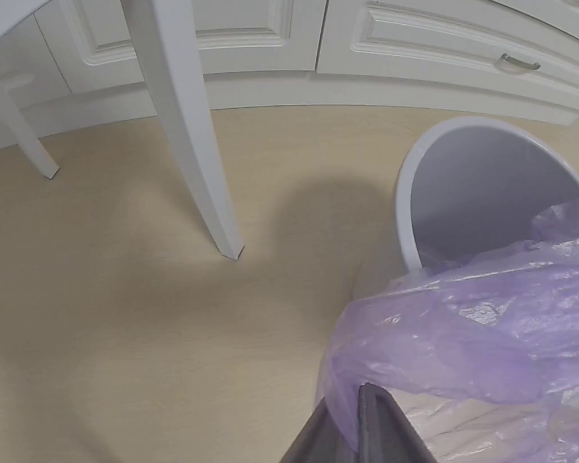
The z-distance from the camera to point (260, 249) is 16.1 inches.
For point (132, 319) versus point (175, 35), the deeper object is point (132, 319).
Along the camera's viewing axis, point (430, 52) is 16.3 inches out.
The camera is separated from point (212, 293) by 14.9 inches.
